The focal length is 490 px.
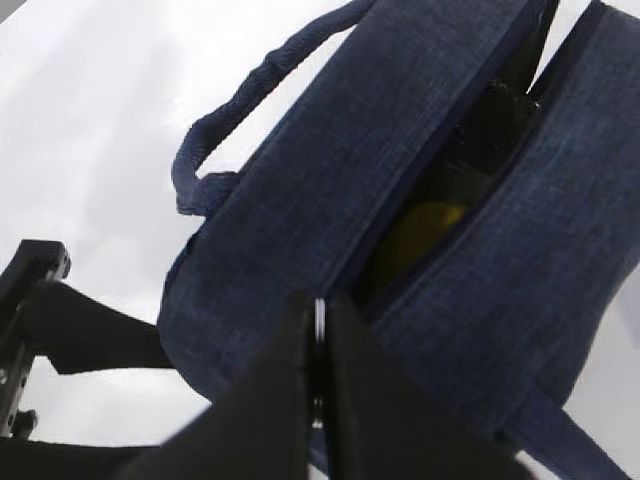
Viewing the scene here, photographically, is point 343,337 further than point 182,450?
Yes

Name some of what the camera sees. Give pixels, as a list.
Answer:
- lemon [420, 235]

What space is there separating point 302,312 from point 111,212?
379 millimetres

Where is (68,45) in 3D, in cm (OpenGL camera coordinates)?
(-27.8, 19.3, -54.2)

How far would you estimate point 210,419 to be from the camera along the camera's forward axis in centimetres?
6.9

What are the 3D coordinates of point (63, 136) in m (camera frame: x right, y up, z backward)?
(-0.255, 0.084, -0.487)

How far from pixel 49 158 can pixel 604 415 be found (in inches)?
19.70

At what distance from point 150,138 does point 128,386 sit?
0.22m

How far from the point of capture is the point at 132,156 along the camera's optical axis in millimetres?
455

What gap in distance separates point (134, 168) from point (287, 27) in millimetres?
197

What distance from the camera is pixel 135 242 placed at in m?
0.41

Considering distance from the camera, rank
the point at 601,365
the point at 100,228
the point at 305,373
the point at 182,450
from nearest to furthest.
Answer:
the point at 182,450 → the point at 305,373 → the point at 601,365 → the point at 100,228

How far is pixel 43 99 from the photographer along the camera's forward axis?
1.693 ft

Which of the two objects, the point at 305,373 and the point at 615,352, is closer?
the point at 305,373

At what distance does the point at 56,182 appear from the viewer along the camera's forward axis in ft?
1.52

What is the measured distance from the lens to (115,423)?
14.04 inches

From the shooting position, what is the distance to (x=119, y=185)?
17.49 inches

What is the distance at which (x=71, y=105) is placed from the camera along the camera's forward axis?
0.50m
